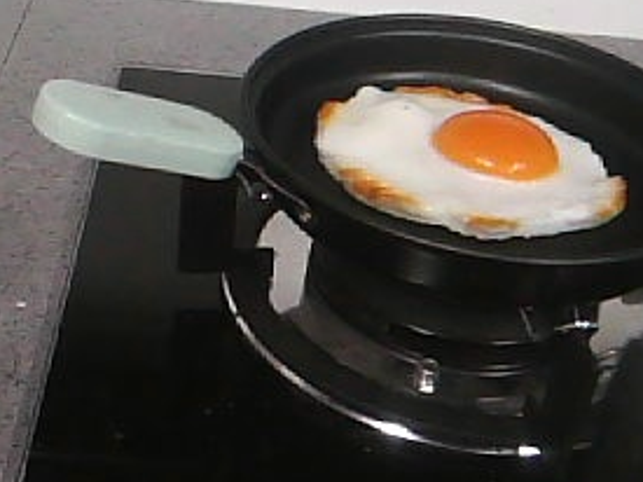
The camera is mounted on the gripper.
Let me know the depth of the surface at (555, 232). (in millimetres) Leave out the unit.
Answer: 384
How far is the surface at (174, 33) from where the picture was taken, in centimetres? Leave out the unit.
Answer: 63.3
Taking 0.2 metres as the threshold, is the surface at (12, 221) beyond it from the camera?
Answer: yes
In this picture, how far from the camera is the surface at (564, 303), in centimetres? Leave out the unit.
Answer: 35.2
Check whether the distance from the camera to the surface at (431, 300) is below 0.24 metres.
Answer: no
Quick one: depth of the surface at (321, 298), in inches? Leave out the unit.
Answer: 16.9
